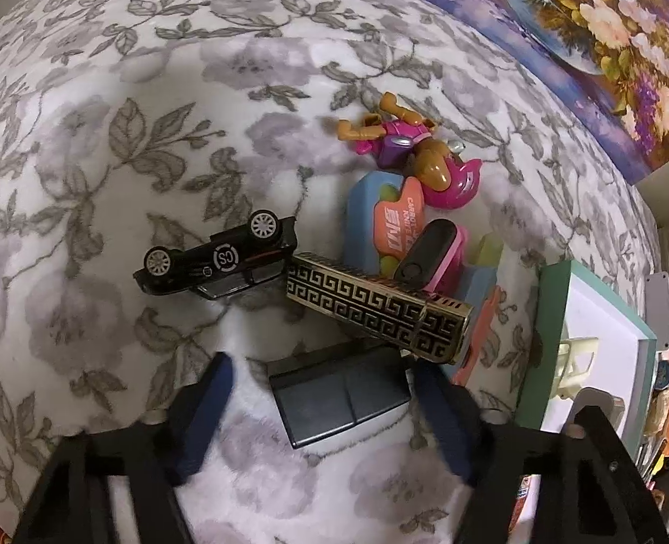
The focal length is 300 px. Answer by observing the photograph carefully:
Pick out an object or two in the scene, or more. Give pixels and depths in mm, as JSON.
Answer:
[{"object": "dark box", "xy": [339, 395], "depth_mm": 103}, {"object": "flowered cloth", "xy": [75, 185], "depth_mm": 122}]

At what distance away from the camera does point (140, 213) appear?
132 millimetres

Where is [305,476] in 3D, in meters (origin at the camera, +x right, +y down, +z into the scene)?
(-0.014, 0.104, 0.129)

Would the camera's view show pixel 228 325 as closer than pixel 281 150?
Yes

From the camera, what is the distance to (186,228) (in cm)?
13.7

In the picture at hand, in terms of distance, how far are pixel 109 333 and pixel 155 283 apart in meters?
0.05

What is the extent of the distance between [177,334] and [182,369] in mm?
17

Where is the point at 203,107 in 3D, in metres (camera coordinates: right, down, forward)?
(-0.077, -0.099, 0.151)

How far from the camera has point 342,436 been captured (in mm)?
139

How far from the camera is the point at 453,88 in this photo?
19.8 centimetres

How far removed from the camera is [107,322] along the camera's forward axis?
0.12 metres

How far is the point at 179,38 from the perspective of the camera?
15.5 centimetres

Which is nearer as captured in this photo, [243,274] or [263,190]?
[243,274]

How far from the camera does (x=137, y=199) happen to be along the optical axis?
132 mm

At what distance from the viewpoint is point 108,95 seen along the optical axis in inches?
5.26

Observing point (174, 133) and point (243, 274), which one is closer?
point (243, 274)

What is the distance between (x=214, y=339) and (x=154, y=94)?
0.517ft

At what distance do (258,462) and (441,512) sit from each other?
0.13 m
